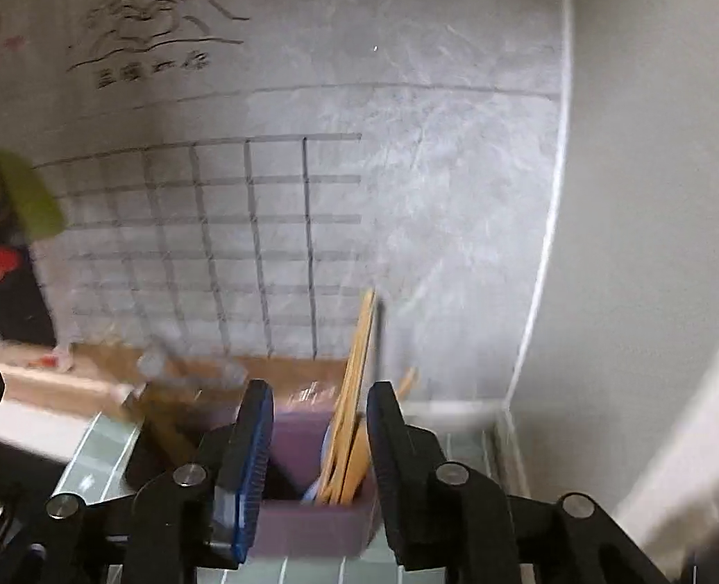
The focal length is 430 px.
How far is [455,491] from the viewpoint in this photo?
0.239 ft

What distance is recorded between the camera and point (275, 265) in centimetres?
32.9

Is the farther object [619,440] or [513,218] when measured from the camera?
[513,218]

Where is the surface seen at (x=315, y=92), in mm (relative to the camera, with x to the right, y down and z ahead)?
(-27, -131, 259)

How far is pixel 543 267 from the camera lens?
0.32 meters

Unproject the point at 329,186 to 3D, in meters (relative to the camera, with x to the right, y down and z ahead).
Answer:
(-0.021, -0.074, 0.295)

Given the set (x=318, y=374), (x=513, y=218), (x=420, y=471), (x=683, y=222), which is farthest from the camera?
(x=318, y=374)

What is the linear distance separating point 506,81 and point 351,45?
10.5 cm

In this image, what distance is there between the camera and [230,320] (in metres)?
0.36

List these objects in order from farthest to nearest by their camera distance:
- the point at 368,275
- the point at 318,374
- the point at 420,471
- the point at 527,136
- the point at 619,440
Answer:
the point at 318,374
the point at 368,275
the point at 527,136
the point at 619,440
the point at 420,471

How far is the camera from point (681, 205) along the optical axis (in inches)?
5.82

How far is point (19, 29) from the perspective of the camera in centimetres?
21.5

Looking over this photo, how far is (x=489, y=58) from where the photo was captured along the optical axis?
0.796 feet

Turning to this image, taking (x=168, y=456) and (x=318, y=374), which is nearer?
(x=168, y=456)

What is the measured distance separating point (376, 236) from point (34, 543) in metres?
0.29

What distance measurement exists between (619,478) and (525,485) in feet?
0.50

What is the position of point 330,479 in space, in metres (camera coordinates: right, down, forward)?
(-0.019, 0.139, 0.296)

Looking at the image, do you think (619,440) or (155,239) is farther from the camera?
(155,239)

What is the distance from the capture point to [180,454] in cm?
30.9

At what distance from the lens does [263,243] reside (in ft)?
1.05

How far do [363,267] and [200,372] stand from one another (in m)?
0.20

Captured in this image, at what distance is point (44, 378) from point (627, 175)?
0.60 m

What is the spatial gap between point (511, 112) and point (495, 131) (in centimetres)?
1.8
